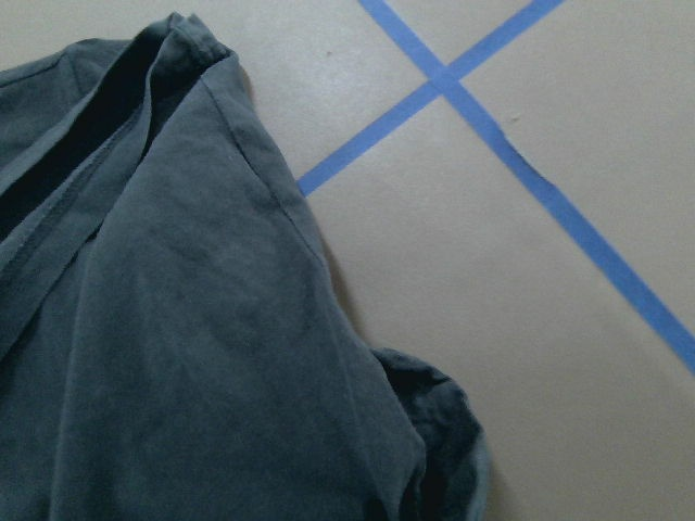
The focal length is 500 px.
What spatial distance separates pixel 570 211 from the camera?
0.21 m

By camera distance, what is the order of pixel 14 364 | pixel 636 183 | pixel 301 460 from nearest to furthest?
pixel 301 460 → pixel 636 183 → pixel 14 364

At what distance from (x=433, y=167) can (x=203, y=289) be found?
0.12 meters

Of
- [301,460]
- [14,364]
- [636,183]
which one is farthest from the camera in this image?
[14,364]

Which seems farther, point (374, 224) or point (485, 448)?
point (374, 224)

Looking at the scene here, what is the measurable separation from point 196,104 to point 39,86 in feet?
0.35

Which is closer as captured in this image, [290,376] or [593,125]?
[290,376]

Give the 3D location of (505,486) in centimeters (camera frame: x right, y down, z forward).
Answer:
(6.1, 8.9, 19.6)

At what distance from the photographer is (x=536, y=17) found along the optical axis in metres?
0.24

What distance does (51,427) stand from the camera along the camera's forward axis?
225 millimetres

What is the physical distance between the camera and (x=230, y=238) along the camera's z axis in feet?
0.72

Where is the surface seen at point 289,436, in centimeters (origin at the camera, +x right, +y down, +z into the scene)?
(-2.2, 6.7, 18.9)

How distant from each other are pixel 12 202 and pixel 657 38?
32.0 centimetres

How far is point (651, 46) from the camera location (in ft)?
0.73

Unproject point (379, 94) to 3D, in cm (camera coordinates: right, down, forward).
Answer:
(1.5, -8.1, 24.7)

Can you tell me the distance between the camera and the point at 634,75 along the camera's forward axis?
0.22 metres

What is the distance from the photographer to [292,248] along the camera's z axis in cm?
21.8

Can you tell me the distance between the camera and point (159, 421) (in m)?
0.20

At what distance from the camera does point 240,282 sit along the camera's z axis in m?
0.21

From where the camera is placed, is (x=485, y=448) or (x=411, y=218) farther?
(x=411, y=218)

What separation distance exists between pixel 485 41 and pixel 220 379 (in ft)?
0.64

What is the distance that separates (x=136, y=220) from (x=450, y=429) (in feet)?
0.52

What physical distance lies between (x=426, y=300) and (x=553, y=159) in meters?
0.08
